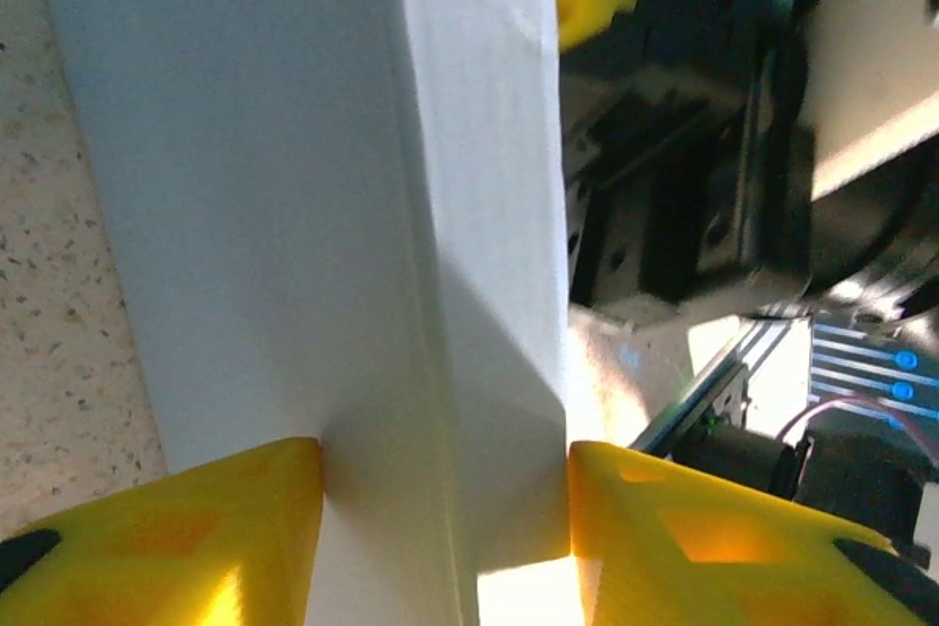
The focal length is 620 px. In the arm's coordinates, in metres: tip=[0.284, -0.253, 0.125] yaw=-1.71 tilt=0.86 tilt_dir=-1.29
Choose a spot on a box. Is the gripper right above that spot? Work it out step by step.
Box: pixel (323, 184)
Where the gripper would land: (441, 471)
Gap right in the image ≈ -0.014 m
Gap up in the image ≈ 0.044 m
Image right, in the arm's axes = (cos(yaw), sin(yaw)) = (cos(-1.71), sin(-1.71)) = (-0.139, -0.990)
Image up, in the arm's axes = (-sin(yaw), cos(yaw)) = (0.990, -0.139)
Move = gap right × image right + gap up × image up = -0.014 × (-0.139, -0.990) + 0.044 × (0.990, -0.139) = (0.046, 0.008) m
Goal = tip + move = (0.284, -0.253) + (0.046, 0.008) = (0.330, -0.245) m
Distance to move = √(0.046² + 0.008²) = 0.047 m
Lined up (within 0.02 m)? 0.047 ≥ 0.02, so no
